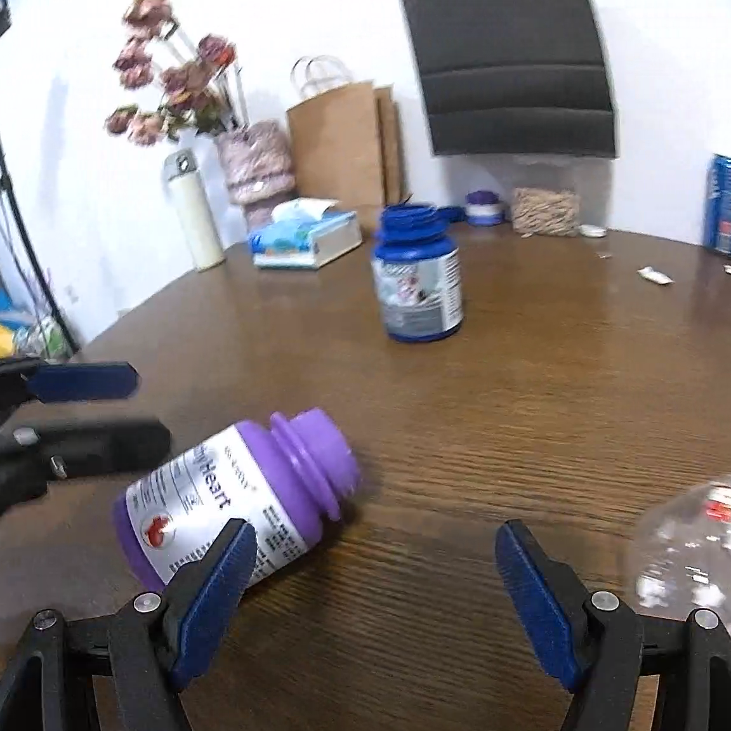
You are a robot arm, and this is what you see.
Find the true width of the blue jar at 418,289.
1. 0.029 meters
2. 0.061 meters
2.

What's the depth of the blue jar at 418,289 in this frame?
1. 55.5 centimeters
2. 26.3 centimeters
2.

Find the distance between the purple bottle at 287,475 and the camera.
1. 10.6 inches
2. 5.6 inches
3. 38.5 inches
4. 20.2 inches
2.

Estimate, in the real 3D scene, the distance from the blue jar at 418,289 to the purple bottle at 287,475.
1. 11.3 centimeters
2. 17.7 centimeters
2.

